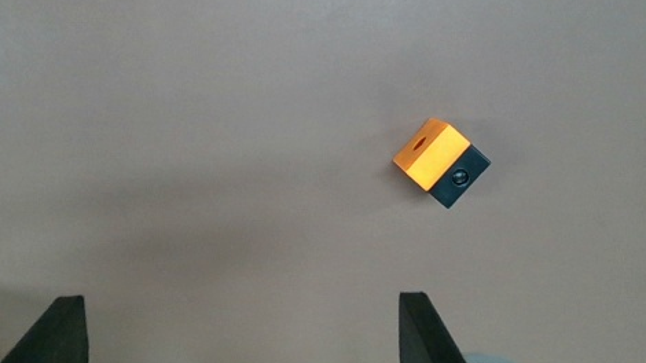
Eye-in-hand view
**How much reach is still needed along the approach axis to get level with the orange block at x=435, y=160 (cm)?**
About 40.6 cm, forward only.

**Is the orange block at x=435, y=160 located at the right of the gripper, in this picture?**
yes

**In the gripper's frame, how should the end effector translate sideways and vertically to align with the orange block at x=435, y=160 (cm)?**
Move the gripper 18.4 cm right and 4.4 cm down.

